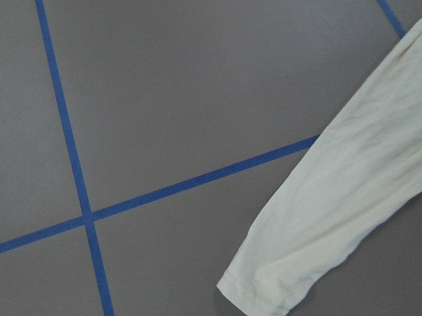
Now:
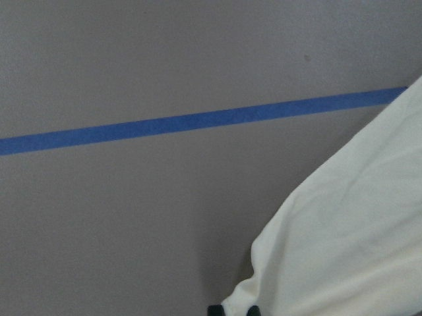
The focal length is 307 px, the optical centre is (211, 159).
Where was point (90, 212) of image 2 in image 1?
[157, 239]
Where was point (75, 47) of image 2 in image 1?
[130, 149]
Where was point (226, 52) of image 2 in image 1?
[213, 135]
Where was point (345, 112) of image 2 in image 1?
[286, 157]
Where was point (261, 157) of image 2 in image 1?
[242, 192]
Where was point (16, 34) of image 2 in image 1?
[97, 148]
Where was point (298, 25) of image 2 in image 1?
[252, 109]
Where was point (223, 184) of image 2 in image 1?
[224, 211]
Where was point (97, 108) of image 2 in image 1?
[149, 182]
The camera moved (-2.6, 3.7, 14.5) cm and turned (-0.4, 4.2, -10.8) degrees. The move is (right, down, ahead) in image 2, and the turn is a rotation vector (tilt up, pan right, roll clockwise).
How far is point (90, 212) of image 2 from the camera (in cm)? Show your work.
Same point in image 1: (157, 239)
Lens distortion: small
Corrected for the turn = (157, 239) rotated by (0.4, -4.2, 10.8) degrees = (120, 224)
Parallax in x = 120 - 90 = 30 px
Pixels from centre = 120 - 211 = -91 px
Depth = (focal length * move right - pixels from centre * move ahead) / parallax = (307 * (-2.6) - (-91) * 14.5) / 30 = (-798.2 - (-1319.5)) / 30 = 521.3 / 30 = 17.4 cm
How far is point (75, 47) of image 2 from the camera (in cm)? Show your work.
Same point in image 1: (130, 149)
Lens distortion: small
Corrected for the turn = (130, 149) rotated by (0.4, -4.2, 10.8) degrees = (109, 129)
Parallax in y = 129 - 47 = 82 px
Pixels from centre = 129 - 159 = -30 px
Depth = (focal length * move down - pixels from centre * move ahead) / parallax = (307 * 3.7 - (-30) * 14.5) / 82 = (1135.9 - (-435)) / 82 = 1570.9 / 82 = 19.2 cm
